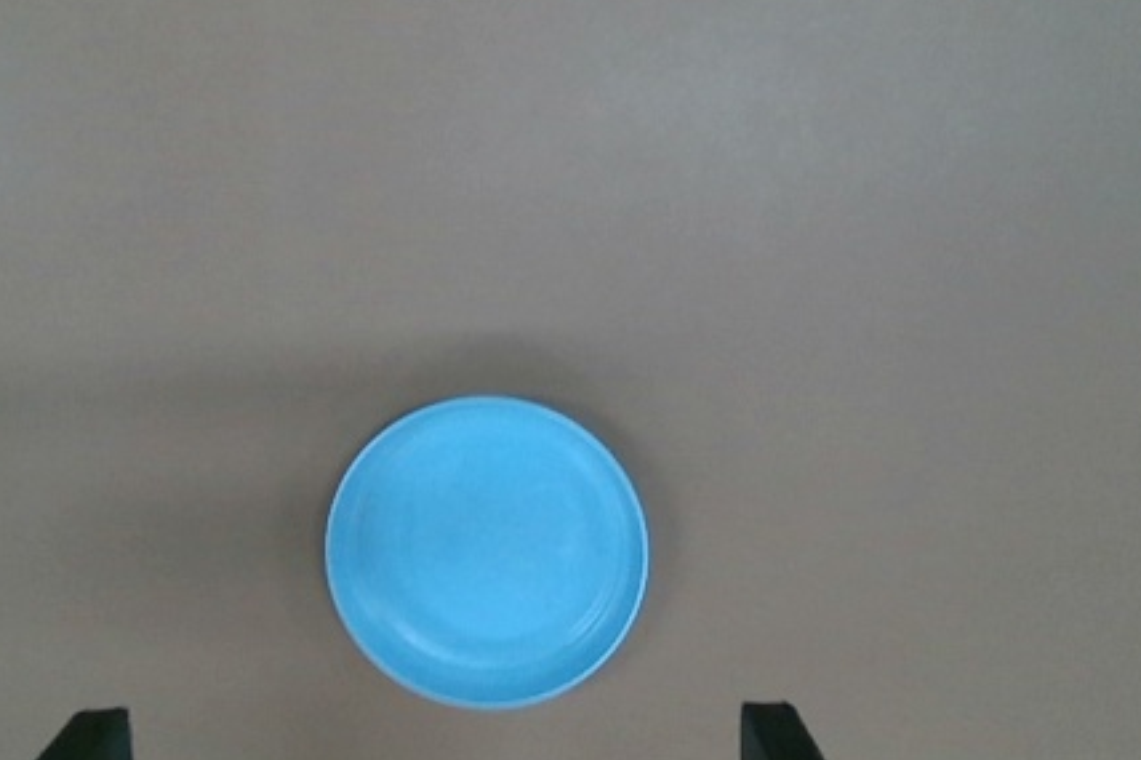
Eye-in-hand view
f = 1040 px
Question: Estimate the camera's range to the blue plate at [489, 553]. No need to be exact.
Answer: 65 centimetres

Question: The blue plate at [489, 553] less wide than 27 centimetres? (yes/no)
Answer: yes

